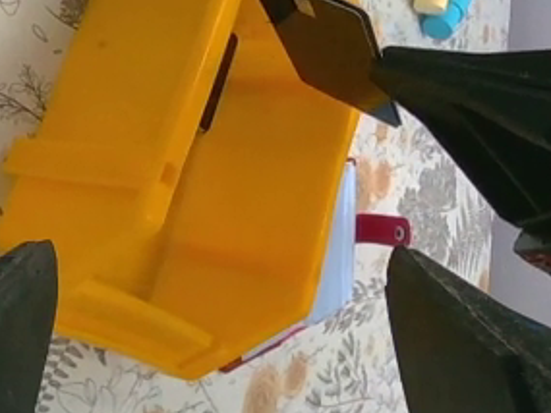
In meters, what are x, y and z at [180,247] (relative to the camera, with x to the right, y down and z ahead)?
(-0.045, 0.019, 0.355)

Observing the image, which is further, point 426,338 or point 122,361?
point 122,361

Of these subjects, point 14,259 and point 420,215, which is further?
point 420,215

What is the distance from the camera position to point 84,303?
0.851 ft

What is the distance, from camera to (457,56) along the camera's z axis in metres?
0.262

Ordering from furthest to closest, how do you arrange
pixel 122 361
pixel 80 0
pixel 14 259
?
pixel 122 361, pixel 80 0, pixel 14 259

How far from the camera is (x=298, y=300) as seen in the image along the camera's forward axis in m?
0.323

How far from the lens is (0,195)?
0.904 ft

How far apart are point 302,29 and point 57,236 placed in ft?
0.389

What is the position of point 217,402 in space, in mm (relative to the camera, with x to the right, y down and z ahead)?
(-32, 107, 418)

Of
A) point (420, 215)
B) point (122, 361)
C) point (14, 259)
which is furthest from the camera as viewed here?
point (420, 215)

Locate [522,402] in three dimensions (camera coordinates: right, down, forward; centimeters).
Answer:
(2.7, 2.1, 8.5)

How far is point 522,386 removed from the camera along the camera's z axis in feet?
0.281

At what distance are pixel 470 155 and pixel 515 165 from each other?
0.020m

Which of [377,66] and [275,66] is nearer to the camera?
[377,66]

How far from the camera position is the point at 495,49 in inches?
32.33

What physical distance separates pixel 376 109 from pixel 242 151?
78 mm

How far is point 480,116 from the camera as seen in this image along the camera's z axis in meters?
0.262

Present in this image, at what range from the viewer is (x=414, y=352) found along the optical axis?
0.129 meters

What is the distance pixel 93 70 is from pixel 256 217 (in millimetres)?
111

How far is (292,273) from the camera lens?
0.328 metres

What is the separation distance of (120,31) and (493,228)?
0.691m
